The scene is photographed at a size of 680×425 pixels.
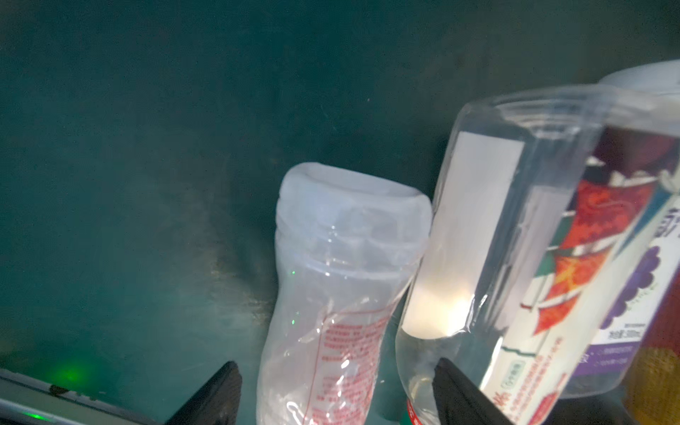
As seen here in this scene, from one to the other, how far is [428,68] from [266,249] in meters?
0.111

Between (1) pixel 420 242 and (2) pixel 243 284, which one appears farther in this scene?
(2) pixel 243 284

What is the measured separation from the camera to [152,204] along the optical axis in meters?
0.108

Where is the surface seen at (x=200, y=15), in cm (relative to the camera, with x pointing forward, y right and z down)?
(9.1, -5.2, -7.5)

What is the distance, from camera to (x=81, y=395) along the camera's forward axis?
13.3 centimetres

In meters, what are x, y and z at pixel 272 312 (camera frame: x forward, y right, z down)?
(0.133, -0.036, 0.047)

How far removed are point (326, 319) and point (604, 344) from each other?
0.144 metres

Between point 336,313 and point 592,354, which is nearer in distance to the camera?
point 336,313

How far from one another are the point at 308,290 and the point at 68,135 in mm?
114

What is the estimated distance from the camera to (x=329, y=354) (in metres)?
0.102

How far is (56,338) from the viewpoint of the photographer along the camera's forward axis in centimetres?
12.0

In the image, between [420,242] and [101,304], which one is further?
[101,304]

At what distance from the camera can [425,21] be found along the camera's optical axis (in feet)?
0.336

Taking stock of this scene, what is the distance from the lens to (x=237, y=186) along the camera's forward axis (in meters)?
0.111

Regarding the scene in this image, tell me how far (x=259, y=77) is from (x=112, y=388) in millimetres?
176

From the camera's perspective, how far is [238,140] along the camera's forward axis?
10.6 cm

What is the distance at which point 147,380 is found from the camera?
13.5 cm

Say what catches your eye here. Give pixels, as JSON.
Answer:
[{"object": "red-printed clear bottle", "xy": [331, 294]}]
